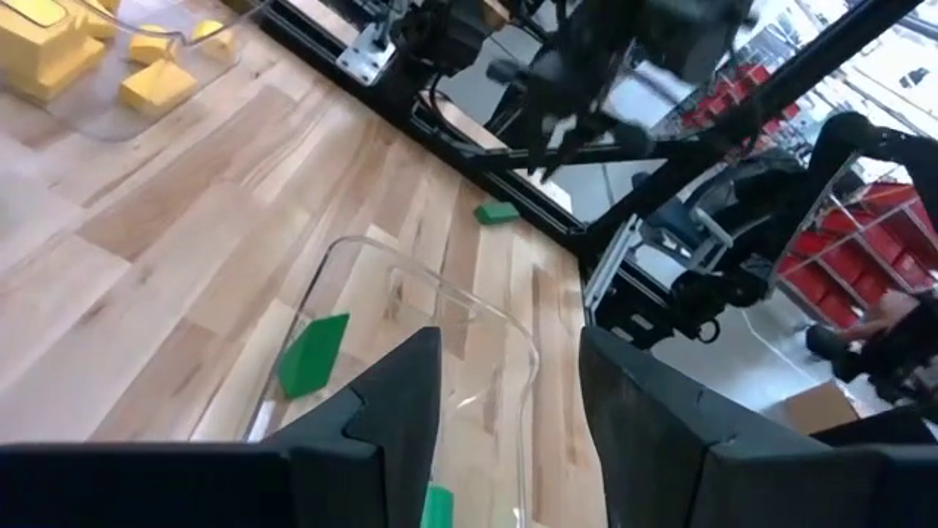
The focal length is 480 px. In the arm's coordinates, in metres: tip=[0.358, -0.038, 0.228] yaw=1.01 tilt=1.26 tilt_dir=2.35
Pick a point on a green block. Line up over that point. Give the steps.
Green block: at (304, 368)
Spot straight below the gripper: below the picture
Gap right in the picture ≈ 0.003 m
Gap up in the picture ≈ 0.120 m
Picture right, in the arm's axes = (cos(yaw), sin(yaw)) = (cos(1.01), sin(1.01)) = (0.532, 0.847)
Picture up, in the arm's axes = (-sin(yaw), cos(yaw)) = (-0.847, 0.532)
Move = gap right × picture right + gap up × picture up = 0.003 × (0.532, 0.847) + 0.120 × (-0.847, 0.532) = (-0.100, 0.066) m
Goal = tip + move = (0.358, -0.038) + (-0.100, 0.066) = (0.258, 0.028) m
Length of the move = √((-0.100)² + 0.066²) = 0.120 m
Lined up to begin with (within 0.02 m)? 0.120 ≥ 0.02, so no
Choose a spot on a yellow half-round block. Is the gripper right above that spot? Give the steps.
Yellow half-round block: at (157, 87)
Spot straight below the gripper: below the picture
Gap right in the picture ≈ -0.183 m
Gap up in the picture ≈ 0.317 m
Picture right, in the arm's axes = (cos(yaw), sin(yaw)) = (cos(1.01), sin(1.01)) = (0.532, 0.847)
Picture up, in the arm's axes = (-sin(yaw), cos(yaw)) = (-0.847, 0.532)
Move = gap right × picture right + gap up × picture up = -0.183 × (0.532, 0.847) + 0.317 × (-0.847, 0.532) = (-0.366, 0.014) m
Goal = tip + move = (0.358, -0.038) + (-0.366, 0.014) = (-0.008, -0.024) m
Length of the move = √((-0.366)² + 0.014²) = 0.366 m
Lined up (within 0.02 m)? 0.366 ≥ 0.02, so no
